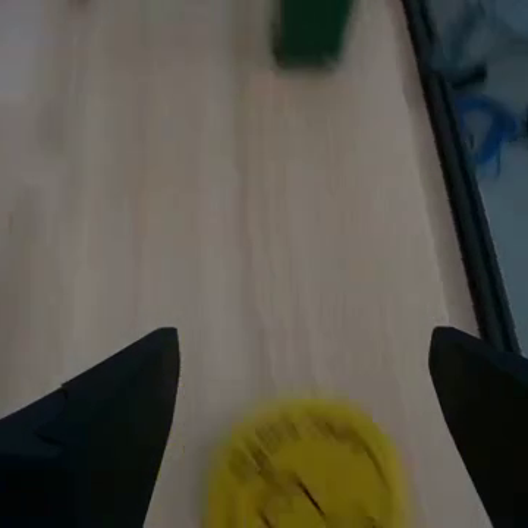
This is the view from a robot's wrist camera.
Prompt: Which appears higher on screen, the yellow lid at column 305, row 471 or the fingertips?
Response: the fingertips

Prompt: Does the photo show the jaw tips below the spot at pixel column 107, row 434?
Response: no

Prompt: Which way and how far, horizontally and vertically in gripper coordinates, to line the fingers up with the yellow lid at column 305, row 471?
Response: 0.8 cm to the right; 8.9 cm down

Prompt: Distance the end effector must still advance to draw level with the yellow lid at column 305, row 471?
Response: 5.5 cm

